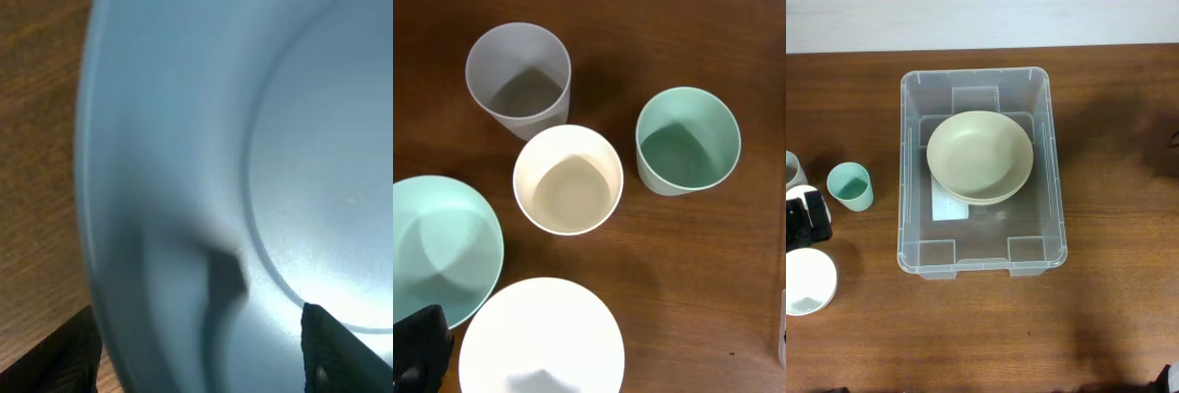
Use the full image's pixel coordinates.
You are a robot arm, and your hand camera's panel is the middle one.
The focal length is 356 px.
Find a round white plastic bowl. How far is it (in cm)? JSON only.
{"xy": [540, 341], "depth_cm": 29.7}
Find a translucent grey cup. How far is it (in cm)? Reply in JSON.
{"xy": [518, 80], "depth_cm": 31.5}
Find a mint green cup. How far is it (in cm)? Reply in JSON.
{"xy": [688, 139], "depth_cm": 32.6}
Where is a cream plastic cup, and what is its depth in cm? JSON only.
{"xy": [567, 178], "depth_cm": 32.5}
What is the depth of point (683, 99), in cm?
27.3
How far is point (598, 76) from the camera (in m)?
0.354
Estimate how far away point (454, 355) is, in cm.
30.0
